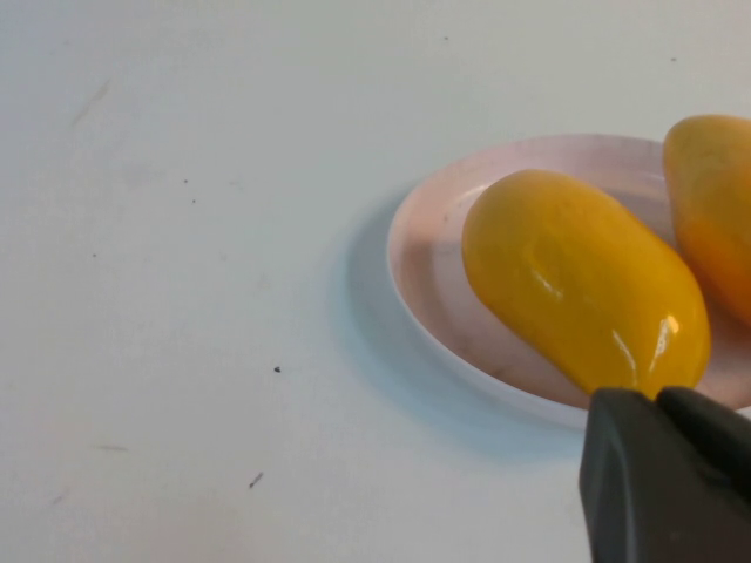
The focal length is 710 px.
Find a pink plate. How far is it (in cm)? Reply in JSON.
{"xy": [478, 348], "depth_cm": 29.1}
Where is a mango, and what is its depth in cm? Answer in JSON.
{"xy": [577, 276], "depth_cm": 24.3}
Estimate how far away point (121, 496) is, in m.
0.25
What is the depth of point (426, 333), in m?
0.28
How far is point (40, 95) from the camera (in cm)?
49.3
